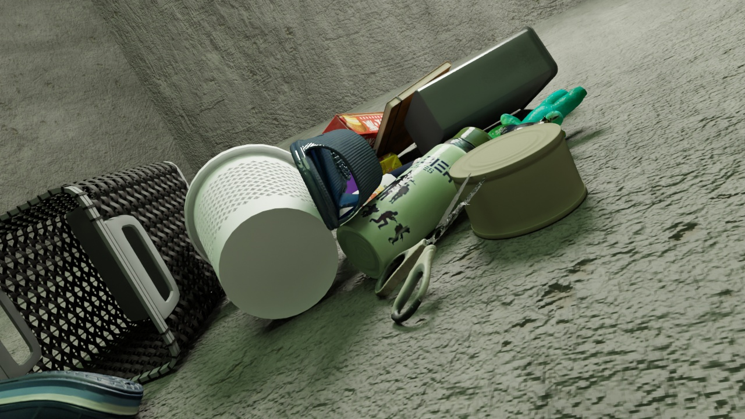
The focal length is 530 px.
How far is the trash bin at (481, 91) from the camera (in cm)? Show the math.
Edges: (408, 133), (549, 53)
Actual span across the view: about 28.4 cm
Span in pixels = sqrt((549 - 408)^2 + (133 - 53)^2) = 162 px
Depth = focal length * actual span / span in pixels = 530 * 28.4 / 162 = 92.9 cm
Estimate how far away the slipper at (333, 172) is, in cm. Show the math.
Edges: (296, 140), (338, 227)
Actual span across the view: about 11.5 cm
Span in pixels = sqrt((338 - 296)^2 + (227 - 140)^2) = 97 px
Depth = focal length * actual span / span in pixels = 530 * 11.5 / 97 = 62.8 cm
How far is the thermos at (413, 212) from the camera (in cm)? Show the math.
Edges: (349, 262), (490, 137)
Actual span across the view: about 22.6 cm
Span in pixels = sqrt((490 - 349)^2 + (262 - 137)^2) = 188 px
Depth = focal length * actual span / span in pixels = 530 * 22.6 / 188 = 63.7 cm
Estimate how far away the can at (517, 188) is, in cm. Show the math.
Edges: (465, 210), (576, 165)
Actual span across the view: about 12.8 cm
Span in pixels = sqrt((576 - 465)^2 + (210 - 165)^2) = 120 px
Depth = focal length * actual span / span in pixels = 530 * 12.8 / 120 = 56.5 cm
